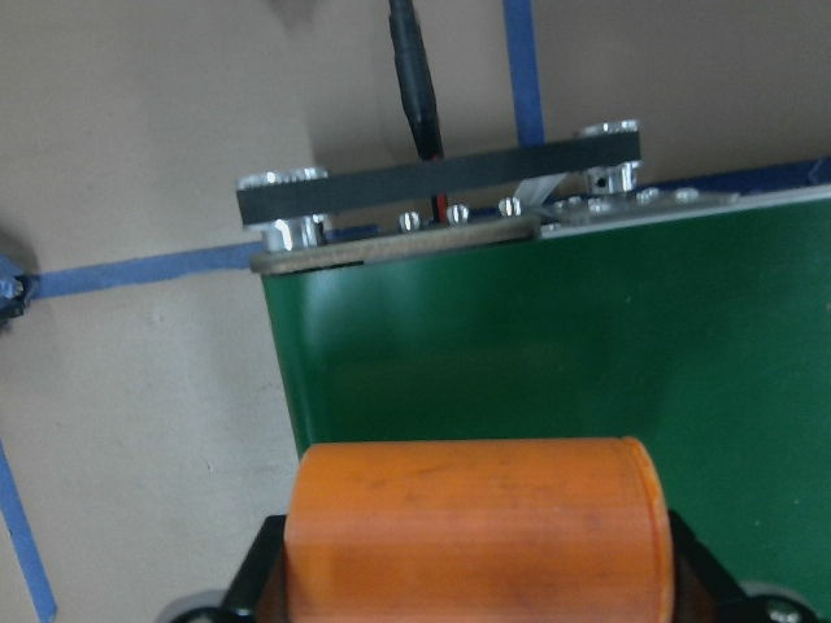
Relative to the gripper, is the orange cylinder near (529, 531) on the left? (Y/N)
N
